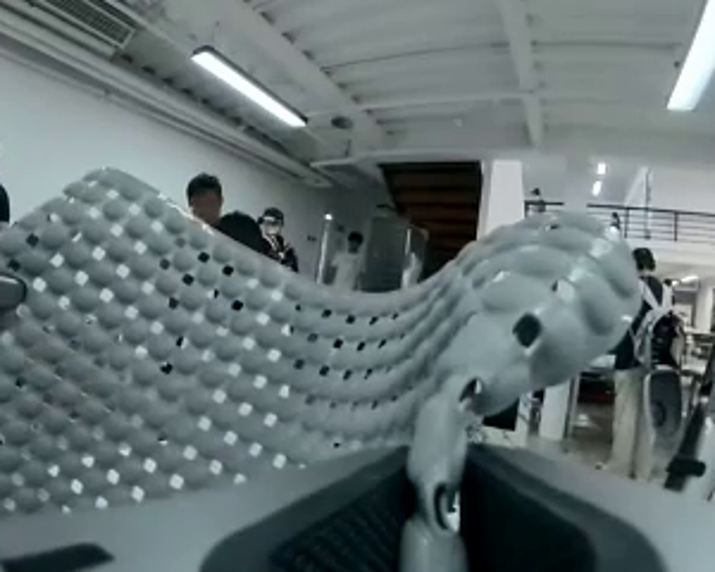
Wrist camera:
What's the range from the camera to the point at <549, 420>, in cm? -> 267.4 centimeters
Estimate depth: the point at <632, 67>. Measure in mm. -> 1692 millimeters
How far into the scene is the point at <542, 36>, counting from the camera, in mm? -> 1737 millimeters
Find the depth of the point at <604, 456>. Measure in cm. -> 227.6 centimeters
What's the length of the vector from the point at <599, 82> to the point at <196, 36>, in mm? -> 3053 millimeters
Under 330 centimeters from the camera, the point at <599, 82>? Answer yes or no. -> yes
